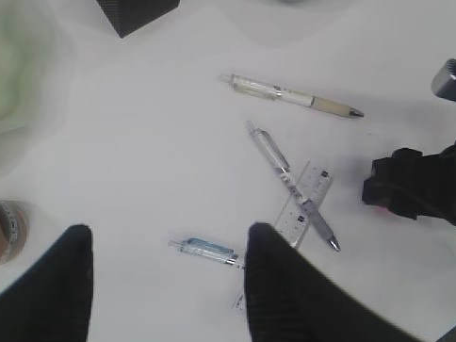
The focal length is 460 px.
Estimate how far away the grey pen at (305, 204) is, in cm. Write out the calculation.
True size ≈ 14.6 cm
Opposite edges: (250, 121), (336, 250)
Size in the image = √((336 - 250)² + (250 - 121)²) = 155 px
Depth = focal length × true size / size in the image = 460 × 14.6 / 155 = 43.3 cm
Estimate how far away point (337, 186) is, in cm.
45.4
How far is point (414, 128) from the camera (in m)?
0.47
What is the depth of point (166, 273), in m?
0.43
